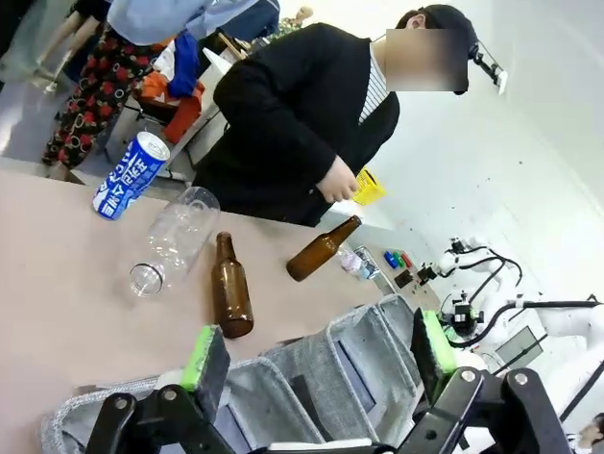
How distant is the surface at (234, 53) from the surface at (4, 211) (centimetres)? 267.0
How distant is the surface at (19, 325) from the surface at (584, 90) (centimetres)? 364.7
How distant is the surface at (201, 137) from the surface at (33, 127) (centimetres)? 137.7
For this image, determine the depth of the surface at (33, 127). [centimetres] 145.5
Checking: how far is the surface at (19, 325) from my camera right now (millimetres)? 247
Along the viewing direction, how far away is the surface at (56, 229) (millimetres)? 356
